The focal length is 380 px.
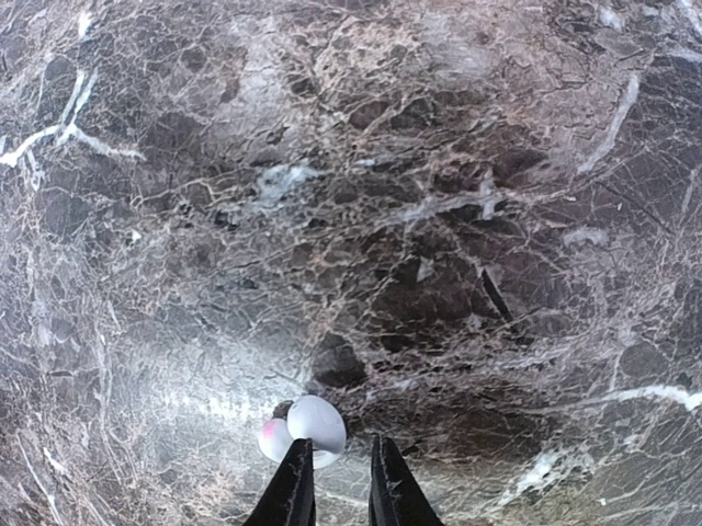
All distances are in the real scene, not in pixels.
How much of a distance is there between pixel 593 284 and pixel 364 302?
0.222 feet

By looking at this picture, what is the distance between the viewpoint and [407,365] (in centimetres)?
10.3

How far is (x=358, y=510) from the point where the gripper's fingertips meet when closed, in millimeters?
39

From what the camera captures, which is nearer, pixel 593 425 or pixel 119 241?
pixel 593 425

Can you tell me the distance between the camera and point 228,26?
101 mm

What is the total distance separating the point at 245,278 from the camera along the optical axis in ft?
0.357

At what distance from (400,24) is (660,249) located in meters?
0.103

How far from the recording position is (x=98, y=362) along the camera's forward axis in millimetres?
125

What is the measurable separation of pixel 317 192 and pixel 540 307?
70 millimetres

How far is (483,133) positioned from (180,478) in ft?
0.532

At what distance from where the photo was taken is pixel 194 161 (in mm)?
108

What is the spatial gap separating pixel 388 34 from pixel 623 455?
15.8 cm

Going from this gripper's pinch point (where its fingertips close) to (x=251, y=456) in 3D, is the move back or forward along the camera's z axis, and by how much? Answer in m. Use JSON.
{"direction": "forward", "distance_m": 0.023}

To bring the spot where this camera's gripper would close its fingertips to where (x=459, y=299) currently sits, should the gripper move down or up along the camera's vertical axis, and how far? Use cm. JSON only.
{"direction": "up", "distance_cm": 4.2}

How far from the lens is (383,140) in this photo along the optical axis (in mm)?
98

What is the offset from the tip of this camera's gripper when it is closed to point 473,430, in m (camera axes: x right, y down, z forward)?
(0.040, -0.001, 0.009)

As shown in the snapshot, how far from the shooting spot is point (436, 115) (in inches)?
3.72

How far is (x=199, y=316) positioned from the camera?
0.113 metres

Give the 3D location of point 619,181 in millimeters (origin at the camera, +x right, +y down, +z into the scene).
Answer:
(81, -24, 87)

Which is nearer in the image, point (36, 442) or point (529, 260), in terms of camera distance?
point (529, 260)

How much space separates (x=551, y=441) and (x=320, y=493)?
79mm

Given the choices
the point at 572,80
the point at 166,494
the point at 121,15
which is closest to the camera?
the point at 572,80

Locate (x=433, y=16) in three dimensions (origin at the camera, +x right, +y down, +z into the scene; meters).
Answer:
(0.027, -0.071, 0.091)

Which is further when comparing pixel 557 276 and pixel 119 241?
pixel 119 241

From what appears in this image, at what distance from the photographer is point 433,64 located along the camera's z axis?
93 millimetres

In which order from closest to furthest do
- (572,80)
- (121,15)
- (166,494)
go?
(572,80)
(121,15)
(166,494)

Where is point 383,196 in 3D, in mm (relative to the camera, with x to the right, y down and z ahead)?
(11, -18, 99)
